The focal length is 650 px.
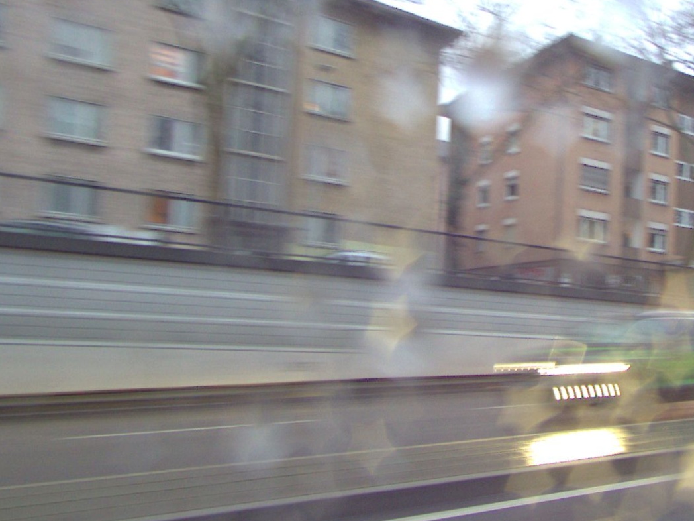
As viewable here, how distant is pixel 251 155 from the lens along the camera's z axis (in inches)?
1108

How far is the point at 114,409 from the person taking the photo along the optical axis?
12.4 m

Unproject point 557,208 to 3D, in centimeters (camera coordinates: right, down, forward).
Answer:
(1133, -272, 3423)

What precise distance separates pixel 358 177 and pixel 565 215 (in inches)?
472

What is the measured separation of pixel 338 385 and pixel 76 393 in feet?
15.9

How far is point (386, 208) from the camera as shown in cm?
3019

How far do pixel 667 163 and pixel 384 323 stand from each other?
29.9m

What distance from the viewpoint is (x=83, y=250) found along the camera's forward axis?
494 inches

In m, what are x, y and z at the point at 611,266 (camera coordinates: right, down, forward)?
(14.90, 0.25, 35.23)

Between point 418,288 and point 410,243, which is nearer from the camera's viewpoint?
point 418,288

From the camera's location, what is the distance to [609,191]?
35.3 metres

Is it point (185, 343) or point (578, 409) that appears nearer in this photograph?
point (578, 409)

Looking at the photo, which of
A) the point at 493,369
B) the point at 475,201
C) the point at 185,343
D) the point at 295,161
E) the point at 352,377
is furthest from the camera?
the point at 475,201

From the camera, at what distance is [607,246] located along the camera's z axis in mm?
35130

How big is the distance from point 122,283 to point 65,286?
0.93 metres

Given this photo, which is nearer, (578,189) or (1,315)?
(1,315)

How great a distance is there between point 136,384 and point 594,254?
92.4ft

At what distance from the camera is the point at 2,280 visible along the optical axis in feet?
39.6

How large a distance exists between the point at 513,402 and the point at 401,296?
3999mm

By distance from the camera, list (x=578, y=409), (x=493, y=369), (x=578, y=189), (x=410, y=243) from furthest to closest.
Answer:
1. (x=578, y=189)
2. (x=410, y=243)
3. (x=493, y=369)
4. (x=578, y=409)

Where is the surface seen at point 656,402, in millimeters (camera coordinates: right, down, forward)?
(4449, 1950, 8811)

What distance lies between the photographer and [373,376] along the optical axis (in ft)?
47.9

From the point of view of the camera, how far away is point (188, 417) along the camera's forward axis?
12903mm
